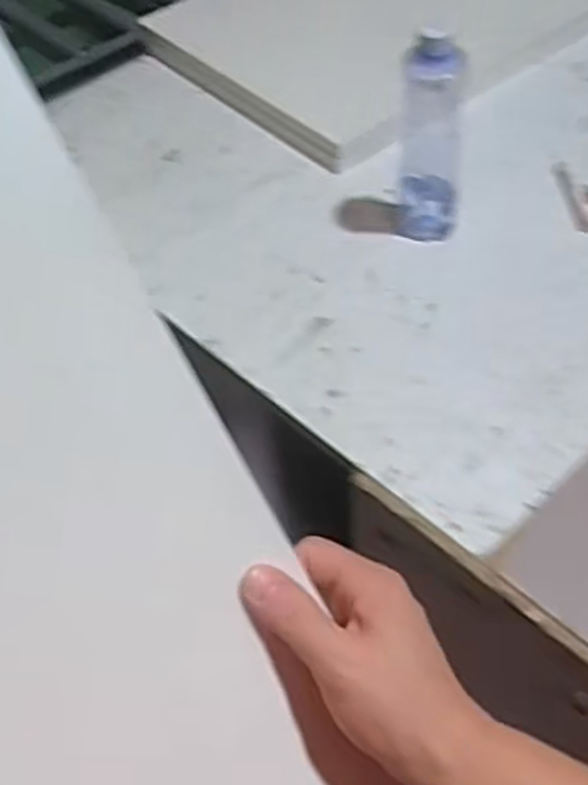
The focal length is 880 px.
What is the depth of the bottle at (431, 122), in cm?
82.8
